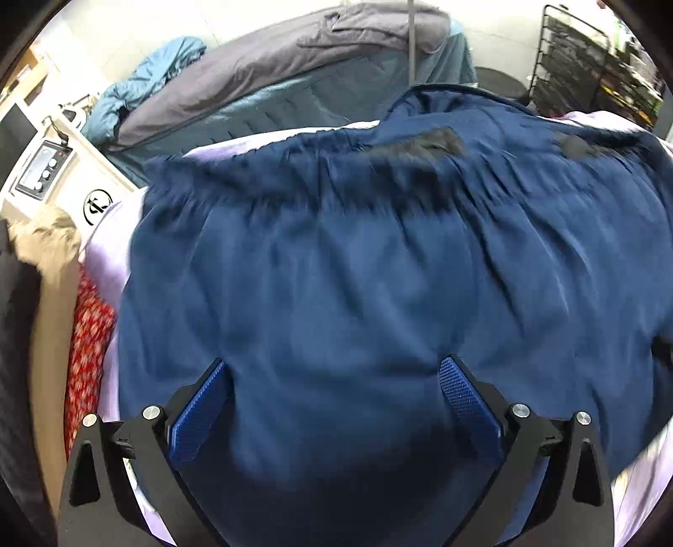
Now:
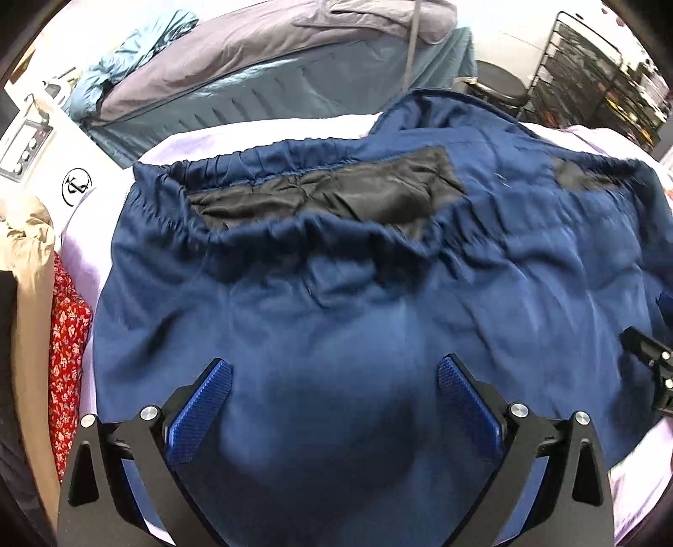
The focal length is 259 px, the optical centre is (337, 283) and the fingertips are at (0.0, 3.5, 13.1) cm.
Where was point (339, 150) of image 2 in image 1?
[351, 138]
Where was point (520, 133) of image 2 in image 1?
[522, 113]
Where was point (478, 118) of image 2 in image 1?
[480, 108]
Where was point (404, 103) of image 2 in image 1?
[405, 99]
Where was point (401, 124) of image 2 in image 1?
[406, 116]
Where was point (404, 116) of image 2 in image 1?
[408, 110]
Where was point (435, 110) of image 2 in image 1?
[436, 103]
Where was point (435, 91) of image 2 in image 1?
[432, 85]
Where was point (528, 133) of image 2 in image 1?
[529, 114]
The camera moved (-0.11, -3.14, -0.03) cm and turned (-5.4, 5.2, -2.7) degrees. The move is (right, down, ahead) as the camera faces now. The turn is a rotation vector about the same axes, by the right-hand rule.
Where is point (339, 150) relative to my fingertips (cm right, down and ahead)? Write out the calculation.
In image 1: (351, 138)
Lens distortion: too large to triangulate
Estimated depth ~ 16.7 cm
Right of the camera ~ 0.1 cm
Down from the camera ~ -9.5 cm
Offset = (right, down, depth) - fingertips = (0.1, -9.5, 16.7) - (0.0, 3.5, 13.1) = (0.1, -13.0, 3.6) cm
Is that point where the fingertips would close? no
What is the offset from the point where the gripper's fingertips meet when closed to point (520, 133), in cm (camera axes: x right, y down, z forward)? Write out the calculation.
In image 1: (522, 113)
Lens distortion: too large to triangulate
Estimated depth ~ 16.0 cm
Right of the camera ~ 16.7 cm
Down from the camera ~ -13.7 cm
Offset = (right, down, depth) - fingertips = (16.7, -13.7, 16.0) - (0.0, 3.5, 13.1) = (16.7, -17.2, 2.9) cm
Is that point where the fingertips would close? no
